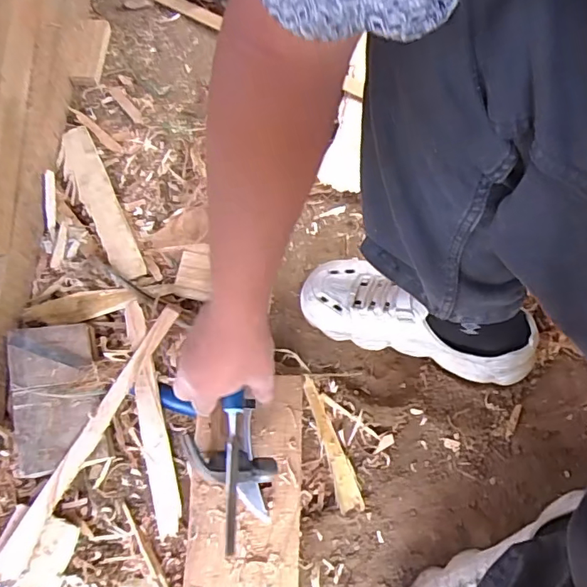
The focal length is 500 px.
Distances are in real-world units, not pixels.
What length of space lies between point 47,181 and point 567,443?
76.7 centimetres

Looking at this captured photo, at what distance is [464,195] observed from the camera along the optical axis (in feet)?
1.12

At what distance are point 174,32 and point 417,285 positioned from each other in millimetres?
642

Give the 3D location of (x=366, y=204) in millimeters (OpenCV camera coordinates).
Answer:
(67, -82, 457)

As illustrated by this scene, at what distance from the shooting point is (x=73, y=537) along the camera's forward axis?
550 mm

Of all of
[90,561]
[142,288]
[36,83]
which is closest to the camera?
[90,561]

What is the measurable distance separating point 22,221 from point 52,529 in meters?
0.39

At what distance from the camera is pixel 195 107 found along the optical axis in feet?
2.57

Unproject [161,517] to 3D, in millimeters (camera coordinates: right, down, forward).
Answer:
(-153, 259, 576)

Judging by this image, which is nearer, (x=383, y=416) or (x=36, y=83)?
(x=383, y=416)

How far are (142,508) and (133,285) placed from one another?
0.28 metres

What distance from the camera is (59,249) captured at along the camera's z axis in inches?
27.19

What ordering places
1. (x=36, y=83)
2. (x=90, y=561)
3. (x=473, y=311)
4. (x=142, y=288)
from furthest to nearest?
(x=36, y=83) → (x=142, y=288) → (x=90, y=561) → (x=473, y=311)

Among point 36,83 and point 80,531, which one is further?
point 36,83

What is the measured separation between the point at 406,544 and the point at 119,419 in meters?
0.37

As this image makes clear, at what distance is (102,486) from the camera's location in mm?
588

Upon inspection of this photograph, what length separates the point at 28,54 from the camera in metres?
0.73

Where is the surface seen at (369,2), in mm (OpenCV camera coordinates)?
(34, -129, 220)

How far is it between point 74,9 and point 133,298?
0.53m

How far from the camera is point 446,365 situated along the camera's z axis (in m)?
0.61

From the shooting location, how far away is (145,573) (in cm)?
55.4

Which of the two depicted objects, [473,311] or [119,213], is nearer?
[473,311]

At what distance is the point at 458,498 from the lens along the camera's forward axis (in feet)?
1.89
